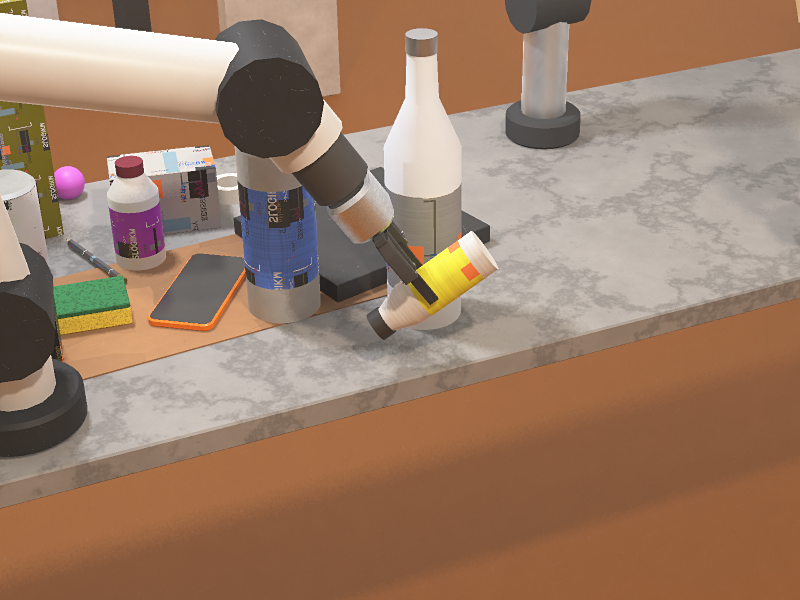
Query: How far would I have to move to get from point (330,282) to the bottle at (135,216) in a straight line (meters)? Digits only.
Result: 0.23
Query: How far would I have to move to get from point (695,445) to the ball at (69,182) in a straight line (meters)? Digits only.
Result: 1.13
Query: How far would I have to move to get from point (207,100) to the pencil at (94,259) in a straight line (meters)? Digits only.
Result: 0.43
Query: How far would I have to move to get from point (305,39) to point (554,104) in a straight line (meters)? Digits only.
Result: 1.80
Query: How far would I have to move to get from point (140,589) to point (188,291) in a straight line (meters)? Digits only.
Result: 0.69
